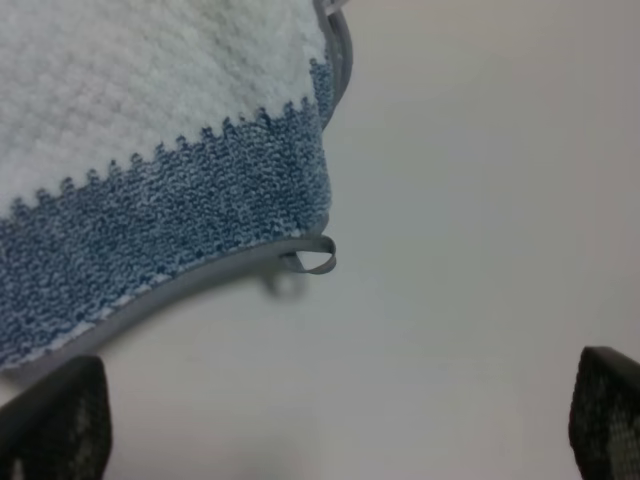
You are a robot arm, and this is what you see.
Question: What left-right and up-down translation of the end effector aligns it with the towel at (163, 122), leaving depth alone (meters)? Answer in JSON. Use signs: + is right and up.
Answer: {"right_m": -0.054, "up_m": 0.031}

